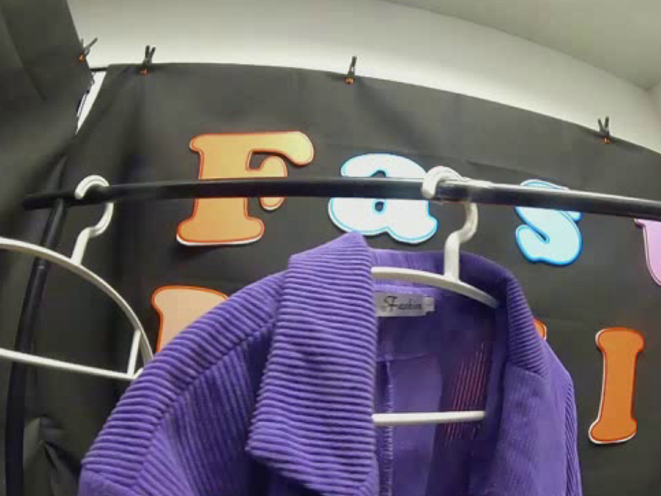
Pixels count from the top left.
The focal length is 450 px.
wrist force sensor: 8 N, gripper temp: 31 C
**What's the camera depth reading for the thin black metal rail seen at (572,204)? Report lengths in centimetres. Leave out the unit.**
28.4

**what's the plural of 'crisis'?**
The plural of 'crisis' is 'crises'.

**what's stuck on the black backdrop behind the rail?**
Colourful cut-out letters

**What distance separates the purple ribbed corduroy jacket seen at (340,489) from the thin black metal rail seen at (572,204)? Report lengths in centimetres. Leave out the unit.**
26.5

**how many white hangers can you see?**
There are two white hangers in view.

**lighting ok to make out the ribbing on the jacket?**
Yes, ribbing is clear

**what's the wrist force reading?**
8 N

